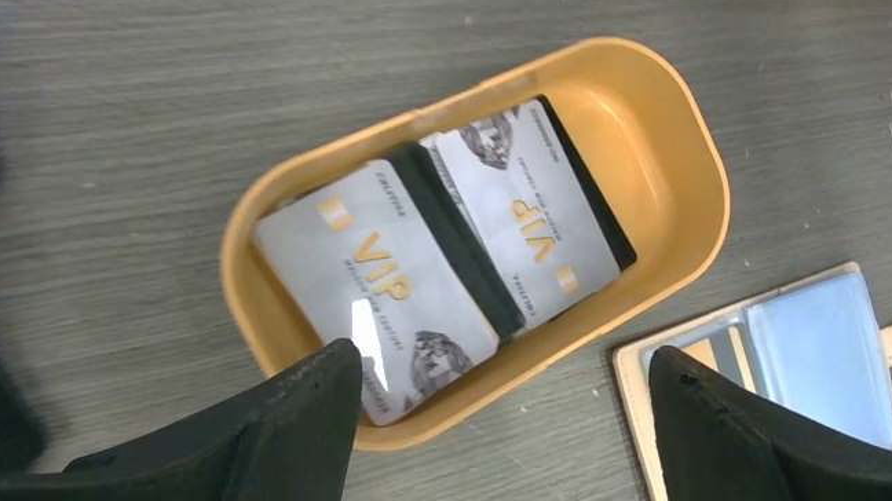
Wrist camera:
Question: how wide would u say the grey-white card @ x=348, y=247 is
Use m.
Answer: Roughly 0.054 meters.

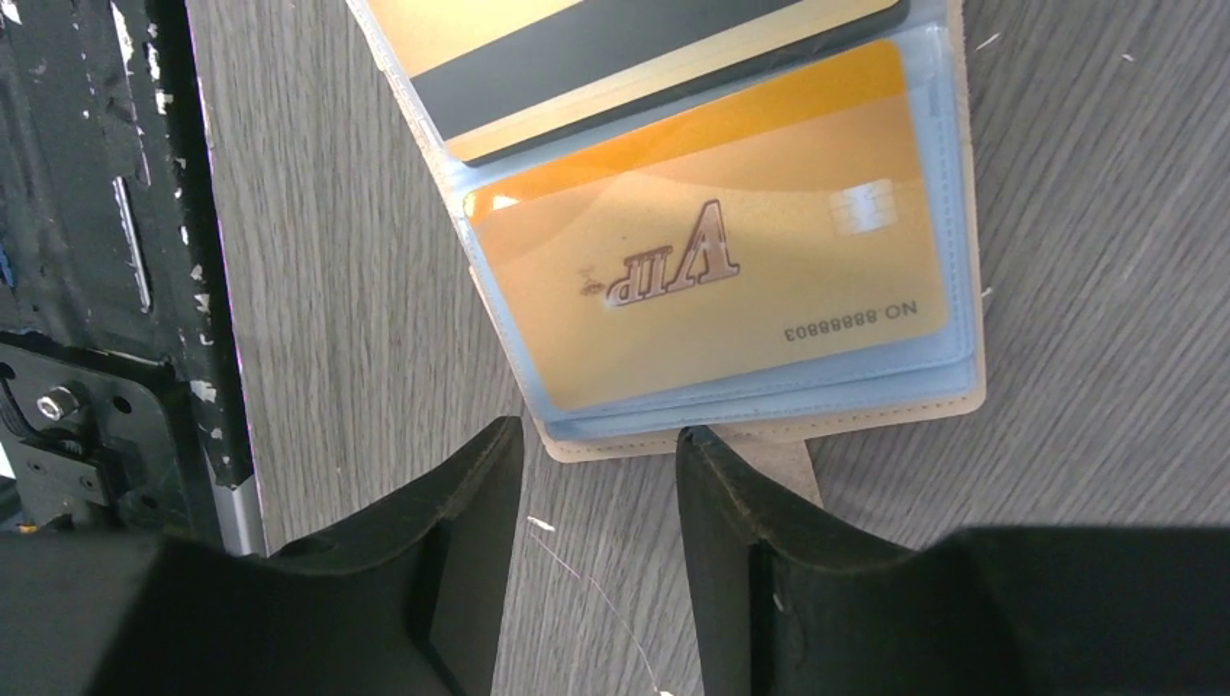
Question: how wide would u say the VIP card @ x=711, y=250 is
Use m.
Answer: Roughly 0.053 meters.

